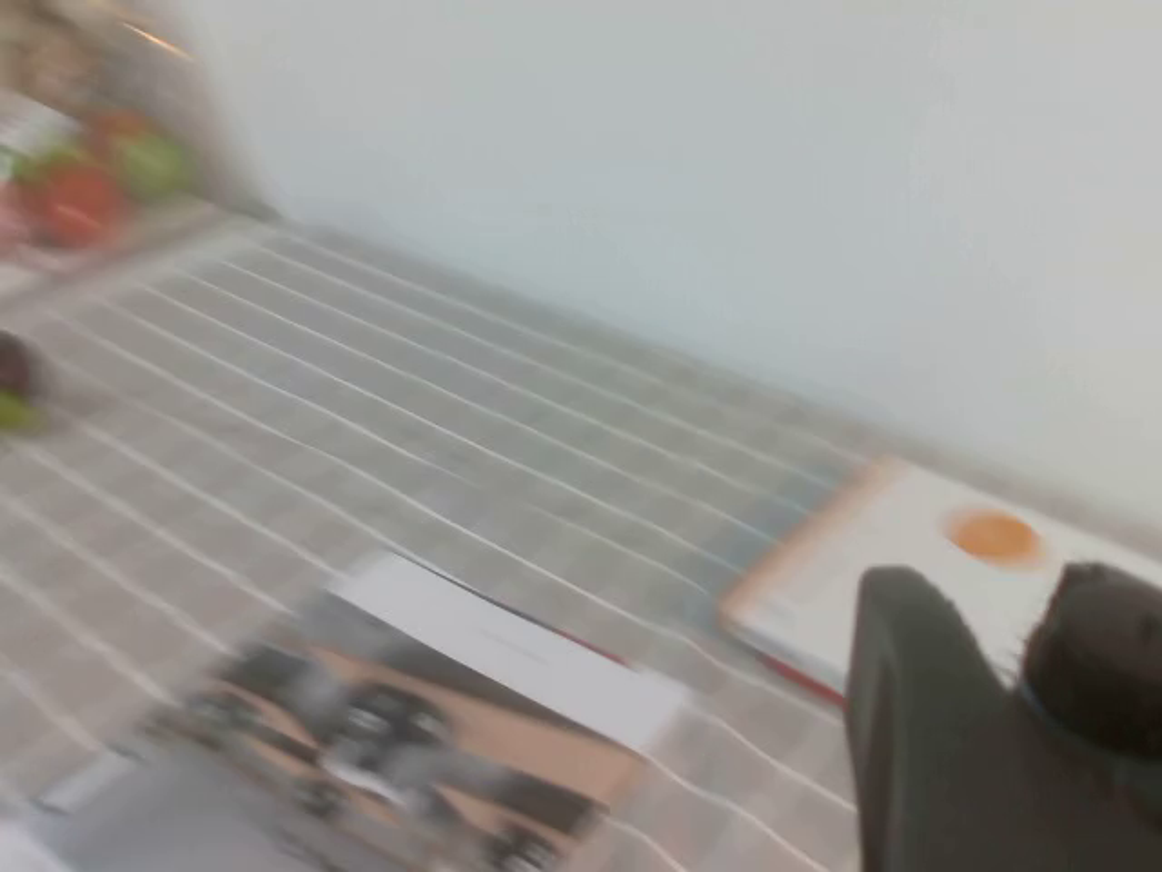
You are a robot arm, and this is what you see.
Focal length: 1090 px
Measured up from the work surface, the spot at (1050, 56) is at 279 mm.
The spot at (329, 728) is 0 mm above the work surface.
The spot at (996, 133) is 233 mm above the work surface.
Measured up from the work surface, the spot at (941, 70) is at 262 mm.
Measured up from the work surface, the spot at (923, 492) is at 33 mm.
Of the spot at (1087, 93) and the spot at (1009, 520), the spot at (1009, 520) is lower.
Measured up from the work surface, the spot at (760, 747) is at 0 mm.
